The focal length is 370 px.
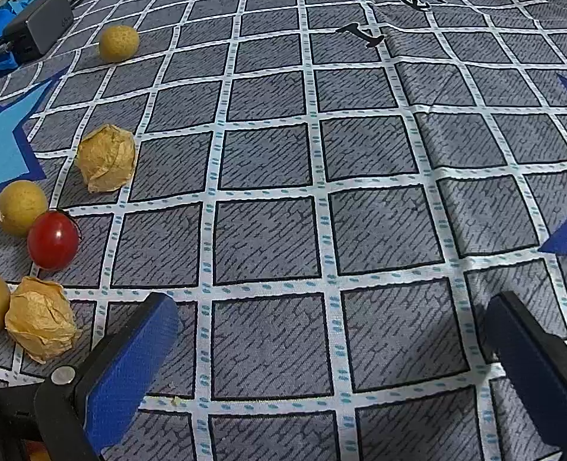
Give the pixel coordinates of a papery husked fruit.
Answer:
(41, 326)

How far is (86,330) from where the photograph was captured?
0.12m

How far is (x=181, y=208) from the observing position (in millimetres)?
141

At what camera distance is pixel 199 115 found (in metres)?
0.17

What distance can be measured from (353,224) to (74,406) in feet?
0.34

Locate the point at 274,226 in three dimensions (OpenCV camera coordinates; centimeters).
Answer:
(-0.3, -0.1, 13.2)

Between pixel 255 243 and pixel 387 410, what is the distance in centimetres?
7.1

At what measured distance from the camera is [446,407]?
93mm

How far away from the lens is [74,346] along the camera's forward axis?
0.12 meters

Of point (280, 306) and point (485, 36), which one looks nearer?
point (280, 306)

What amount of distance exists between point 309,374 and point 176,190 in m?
0.09

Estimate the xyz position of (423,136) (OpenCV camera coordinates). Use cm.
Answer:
(6.0, -4.0, 14.5)

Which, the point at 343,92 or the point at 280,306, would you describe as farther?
the point at 343,92

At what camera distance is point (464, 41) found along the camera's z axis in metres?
0.18

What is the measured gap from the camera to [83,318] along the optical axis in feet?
0.40

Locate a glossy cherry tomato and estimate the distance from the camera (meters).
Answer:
[53, 239], 0.123 meters

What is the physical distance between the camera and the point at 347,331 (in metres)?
0.11

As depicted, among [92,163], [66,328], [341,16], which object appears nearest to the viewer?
[66,328]

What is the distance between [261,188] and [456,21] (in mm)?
178
